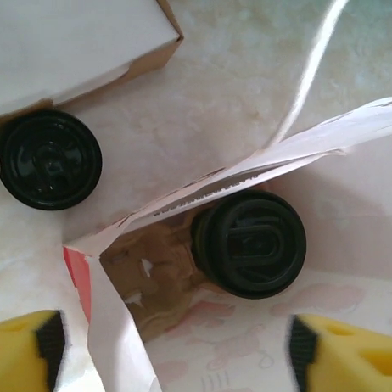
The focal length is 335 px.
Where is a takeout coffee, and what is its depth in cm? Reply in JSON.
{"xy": [250, 242], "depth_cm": 26.4}
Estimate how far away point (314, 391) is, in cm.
8.0
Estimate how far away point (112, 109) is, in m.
0.36
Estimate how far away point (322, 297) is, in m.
0.27
